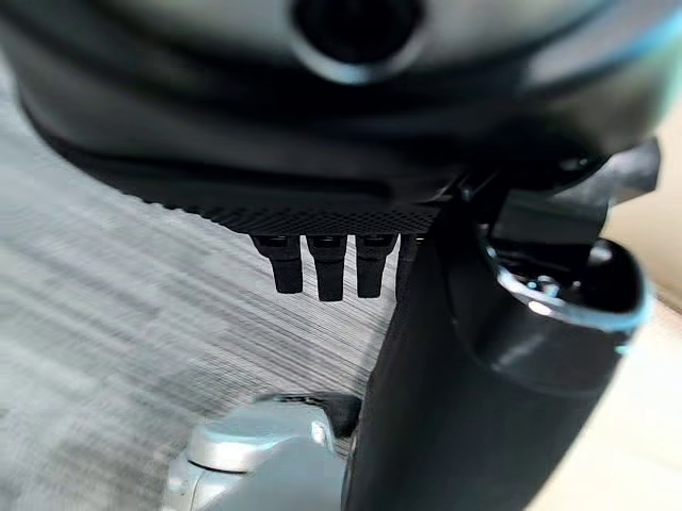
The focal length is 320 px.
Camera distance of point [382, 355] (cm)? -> 8.5cm
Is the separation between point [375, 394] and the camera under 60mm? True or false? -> false
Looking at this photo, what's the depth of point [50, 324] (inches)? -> 21.1in
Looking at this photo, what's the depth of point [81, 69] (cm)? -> 4.5cm
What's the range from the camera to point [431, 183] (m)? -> 0.062m
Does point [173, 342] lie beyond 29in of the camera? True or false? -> false
